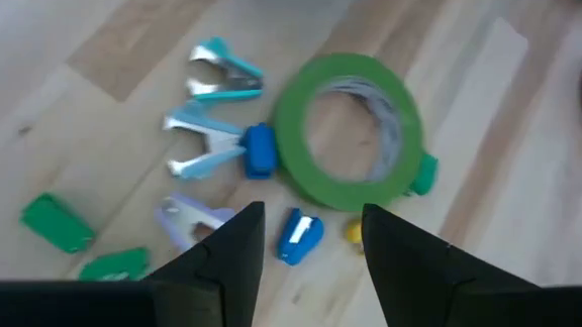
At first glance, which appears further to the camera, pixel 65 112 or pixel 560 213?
pixel 560 213

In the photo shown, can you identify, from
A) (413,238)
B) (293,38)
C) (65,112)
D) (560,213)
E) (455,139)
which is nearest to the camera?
(413,238)

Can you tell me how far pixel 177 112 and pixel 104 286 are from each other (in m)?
0.19

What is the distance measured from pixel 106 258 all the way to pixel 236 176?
3.84 inches

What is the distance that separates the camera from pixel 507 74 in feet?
1.09

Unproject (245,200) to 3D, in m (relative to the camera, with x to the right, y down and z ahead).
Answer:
(-0.034, 0.027, 0.240)

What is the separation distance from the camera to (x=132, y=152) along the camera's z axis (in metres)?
0.22

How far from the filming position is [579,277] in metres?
0.32

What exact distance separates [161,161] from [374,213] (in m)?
0.17

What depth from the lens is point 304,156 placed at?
23.1 centimetres

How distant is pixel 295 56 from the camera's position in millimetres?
266

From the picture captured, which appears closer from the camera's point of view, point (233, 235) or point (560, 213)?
point (233, 235)

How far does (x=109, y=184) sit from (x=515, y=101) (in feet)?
1.22

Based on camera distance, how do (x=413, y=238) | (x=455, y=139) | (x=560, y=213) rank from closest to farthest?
(x=413, y=238) < (x=455, y=139) < (x=560, y=213)

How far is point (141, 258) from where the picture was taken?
0.20 m

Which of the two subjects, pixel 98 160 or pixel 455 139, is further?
pixel 455 139

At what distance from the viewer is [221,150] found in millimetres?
224

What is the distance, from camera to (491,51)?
0.33m

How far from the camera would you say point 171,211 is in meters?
0.21

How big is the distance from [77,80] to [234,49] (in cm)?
11.2

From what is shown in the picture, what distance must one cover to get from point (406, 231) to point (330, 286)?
184 millimetres

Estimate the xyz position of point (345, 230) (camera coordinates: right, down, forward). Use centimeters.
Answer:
(4.2, 5.3, 25.8)

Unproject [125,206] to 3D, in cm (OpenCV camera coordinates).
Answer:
(-11.0, 2.9, 21.6)
